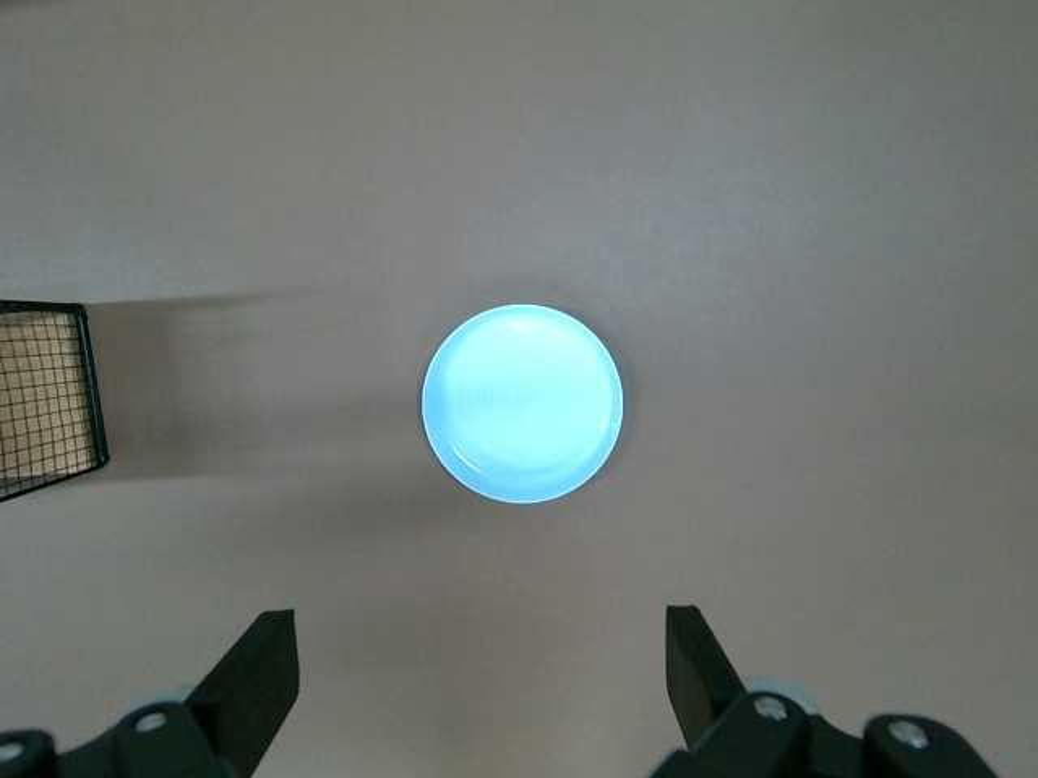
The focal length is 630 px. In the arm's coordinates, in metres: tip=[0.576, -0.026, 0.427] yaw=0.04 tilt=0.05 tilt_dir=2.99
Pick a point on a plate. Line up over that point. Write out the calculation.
Plate: pixel (521, 393)
Spot straight below the gripper: (529, 405)
Gap right in the picture ≈ -0.008 m
Gap up in the picture ≈ 0.012 m
Picture right, in the arm's axes = (cos(yaw), sin(yaw)) = (cos(0.04), sin(0.04)) = (0.999, 0.040)
Picture up, in the arm's axes = (-sin(yaw), cos(yaw)) = (-0.040, 0.999)
Move = gap right · picture right + gap up · picture up = -0.008 · (0.999, 0.040) + 0.012 · (-0.040, 0.999) = (-0.008, 0.012) m
Target = tip + move = (0.576, -0.026) + (-0.008, 0.012) = (0.568, -0.014) m
Length of the move = √((-0.008)² + 0.012²) = 0.014 m
Lined up to begin with (within 0.02 m)? 0.014 < 0.02, so yes
